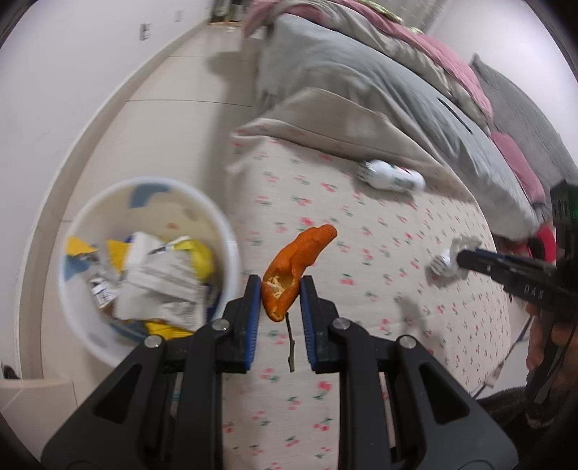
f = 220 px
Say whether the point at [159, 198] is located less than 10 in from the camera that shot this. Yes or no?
yes
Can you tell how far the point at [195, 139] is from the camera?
approximately 25.4 in
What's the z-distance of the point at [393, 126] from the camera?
approximately 9.7 in
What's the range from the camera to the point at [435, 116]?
approximately 10.7 in
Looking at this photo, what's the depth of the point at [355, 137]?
approximately 9.7 in
